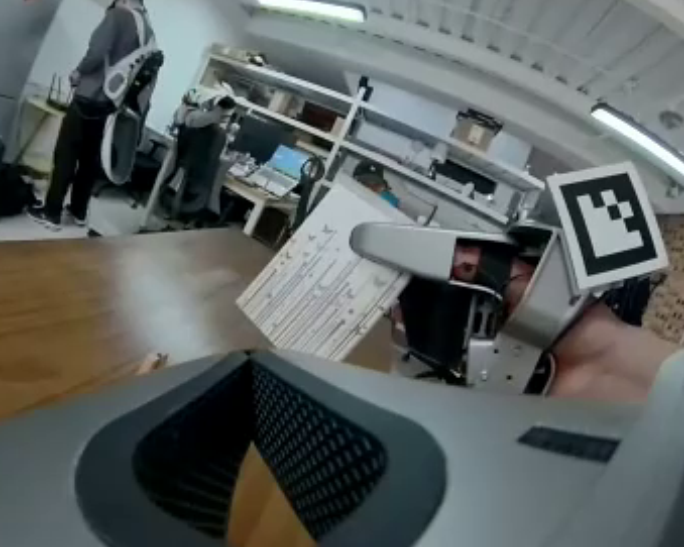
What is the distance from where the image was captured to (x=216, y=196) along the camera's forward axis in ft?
6.07

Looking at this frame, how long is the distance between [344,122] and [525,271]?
285.3 cm

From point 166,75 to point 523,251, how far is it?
3607 millimetres

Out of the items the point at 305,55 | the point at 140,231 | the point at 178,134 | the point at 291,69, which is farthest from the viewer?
the point at 291,69

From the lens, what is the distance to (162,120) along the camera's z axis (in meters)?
2.72

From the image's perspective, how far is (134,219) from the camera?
216.4 centimetres

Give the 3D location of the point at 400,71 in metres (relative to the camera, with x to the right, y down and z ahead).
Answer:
(0.750, -2.124, 2.912)

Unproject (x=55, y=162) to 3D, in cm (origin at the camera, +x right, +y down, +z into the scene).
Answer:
(-170.5, -59.1, 122.3)

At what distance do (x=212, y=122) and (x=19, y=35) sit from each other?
1.33m

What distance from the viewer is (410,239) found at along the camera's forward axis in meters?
0.20

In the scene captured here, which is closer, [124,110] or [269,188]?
[124,110]

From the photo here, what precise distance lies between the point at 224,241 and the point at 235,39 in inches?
151.31

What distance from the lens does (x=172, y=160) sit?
1.85 m

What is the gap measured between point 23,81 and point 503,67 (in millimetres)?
3966

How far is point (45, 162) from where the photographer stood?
1.45 meters

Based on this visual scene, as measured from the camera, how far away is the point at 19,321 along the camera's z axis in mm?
226

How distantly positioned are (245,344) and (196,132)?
5.567ft

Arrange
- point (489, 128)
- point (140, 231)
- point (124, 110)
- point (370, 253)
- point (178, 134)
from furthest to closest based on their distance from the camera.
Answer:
1. point (489, 128)
2. point (140, 231)
3. point (178, 134)
4. point (124, 110)
5. point (370, 253)

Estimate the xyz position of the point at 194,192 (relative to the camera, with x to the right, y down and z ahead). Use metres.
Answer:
(-0.943, -0.502, 1.759)

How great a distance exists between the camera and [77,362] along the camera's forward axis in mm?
254

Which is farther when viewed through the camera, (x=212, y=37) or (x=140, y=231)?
(x=212, y=37)

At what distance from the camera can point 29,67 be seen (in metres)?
0.90

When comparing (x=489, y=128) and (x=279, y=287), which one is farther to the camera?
(x=489, y=128)
